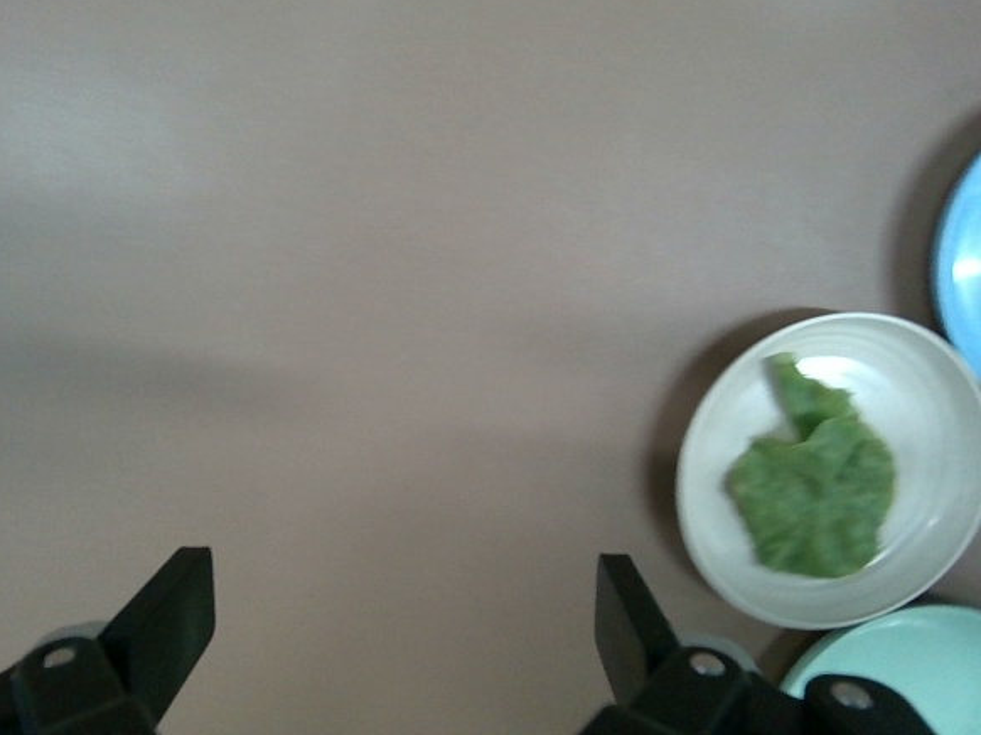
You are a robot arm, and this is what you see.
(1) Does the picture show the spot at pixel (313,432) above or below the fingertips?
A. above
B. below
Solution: A
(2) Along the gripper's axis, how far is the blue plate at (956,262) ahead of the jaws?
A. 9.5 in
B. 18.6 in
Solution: A
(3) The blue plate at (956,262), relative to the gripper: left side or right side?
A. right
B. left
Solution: A
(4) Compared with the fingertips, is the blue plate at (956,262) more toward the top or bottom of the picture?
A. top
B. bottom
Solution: A
